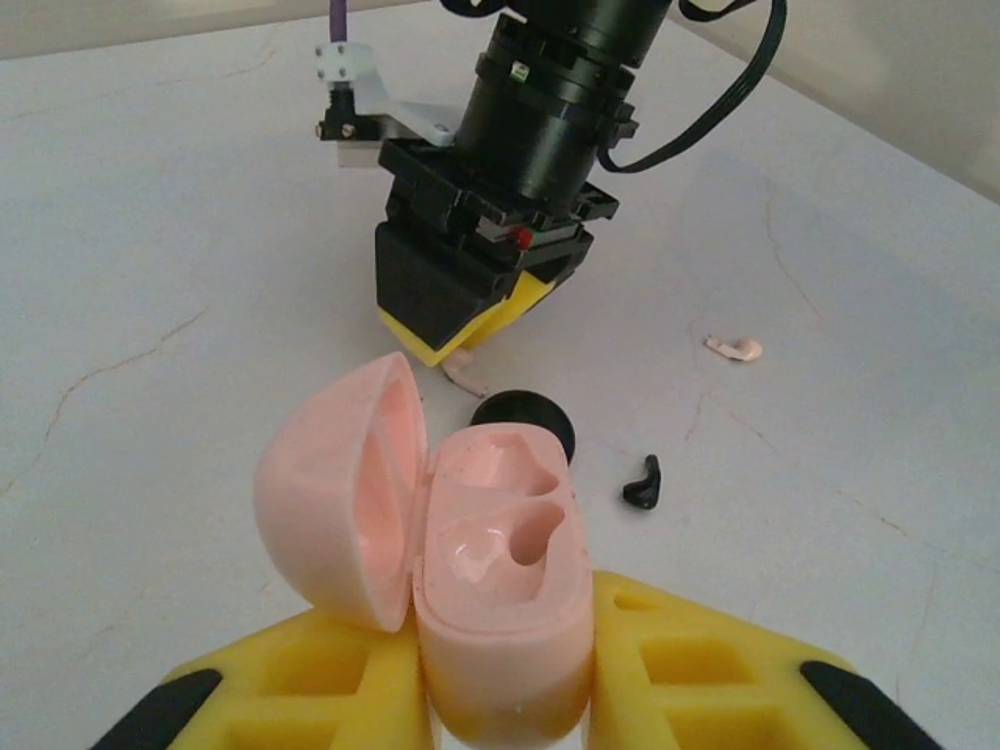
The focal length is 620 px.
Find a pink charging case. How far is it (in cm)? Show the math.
Pixel: (474, 530)
Opposite edges: (305, 404), (591, 665)
Span in the image = √((591 - 305)² + (665 - 404)²) = 387 px
Physical span ≈ 4.5 cm
Distance = focal length · physical span / span in the image = 620 · 4.5 / 387 = 7.2 cm
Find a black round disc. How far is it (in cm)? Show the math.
Pixel: (525, 407)
Opposite edges: (485, 401), (573, 436)
Span in the image = √((573 - 485)² + (436 - 401)²) = 95 px
Physical span ≈ 4.4 cm
Distance = focal length · physical span / span in the image = 620 · 4.4 / 95 = 28.7 cm
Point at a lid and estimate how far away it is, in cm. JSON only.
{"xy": [338, 491], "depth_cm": 6.1}
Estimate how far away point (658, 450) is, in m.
0.308
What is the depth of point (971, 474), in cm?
33.8
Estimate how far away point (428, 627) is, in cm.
6.4
